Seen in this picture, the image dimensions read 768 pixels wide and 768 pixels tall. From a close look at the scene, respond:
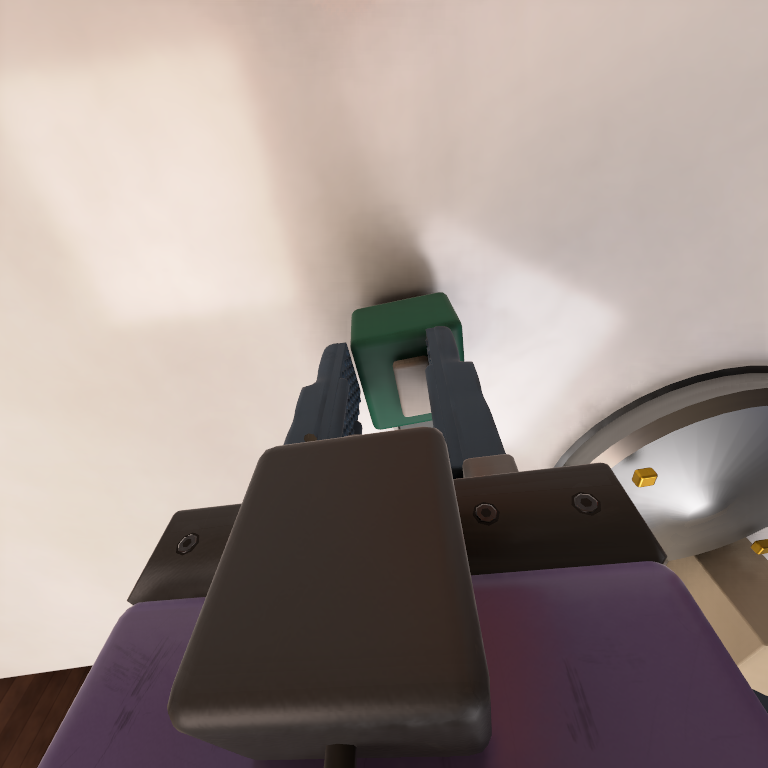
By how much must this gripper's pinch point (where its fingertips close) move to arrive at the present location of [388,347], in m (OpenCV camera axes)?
(-0.001, -0.006, -0.006)

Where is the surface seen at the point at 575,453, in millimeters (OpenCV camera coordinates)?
(151, 55, 276)

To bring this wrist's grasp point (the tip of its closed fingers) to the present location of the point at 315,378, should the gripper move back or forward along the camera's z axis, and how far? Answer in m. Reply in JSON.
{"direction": "forward", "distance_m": 0.066}

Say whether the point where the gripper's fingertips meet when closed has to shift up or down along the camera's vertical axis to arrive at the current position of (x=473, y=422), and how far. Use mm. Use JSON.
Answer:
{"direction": "down", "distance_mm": 21}

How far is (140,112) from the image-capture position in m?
0.142

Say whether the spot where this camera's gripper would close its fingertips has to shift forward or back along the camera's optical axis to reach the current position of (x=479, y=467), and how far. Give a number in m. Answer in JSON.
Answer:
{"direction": "back", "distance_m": 0.074}

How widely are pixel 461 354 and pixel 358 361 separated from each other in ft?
0.152

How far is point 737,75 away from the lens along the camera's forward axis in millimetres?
146

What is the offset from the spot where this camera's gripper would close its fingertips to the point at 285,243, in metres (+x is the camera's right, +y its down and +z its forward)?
(-0.052, -0.060, 0.017)

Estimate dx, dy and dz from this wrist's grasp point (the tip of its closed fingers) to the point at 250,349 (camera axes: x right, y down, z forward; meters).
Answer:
(-0.083, -0.010, 0.051)

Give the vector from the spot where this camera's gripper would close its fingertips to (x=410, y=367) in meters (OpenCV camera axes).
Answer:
(0.008, 0.003, -0.006)

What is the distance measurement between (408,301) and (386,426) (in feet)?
0.210

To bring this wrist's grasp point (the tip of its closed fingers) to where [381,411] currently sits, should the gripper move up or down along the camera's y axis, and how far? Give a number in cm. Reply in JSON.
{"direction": "down", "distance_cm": 2.4}

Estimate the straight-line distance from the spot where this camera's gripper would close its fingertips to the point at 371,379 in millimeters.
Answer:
13

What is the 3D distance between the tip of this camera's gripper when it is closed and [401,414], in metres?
0.031

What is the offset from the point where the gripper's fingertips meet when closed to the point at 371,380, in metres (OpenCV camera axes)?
(-0.009, 0.009, 0.004)

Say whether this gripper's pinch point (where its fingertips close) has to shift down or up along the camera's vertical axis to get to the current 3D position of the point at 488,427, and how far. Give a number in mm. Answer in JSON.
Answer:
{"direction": "down", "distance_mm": 22}

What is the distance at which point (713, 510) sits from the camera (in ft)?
0.898

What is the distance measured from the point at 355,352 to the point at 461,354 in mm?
48

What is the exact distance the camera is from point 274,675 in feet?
0.109
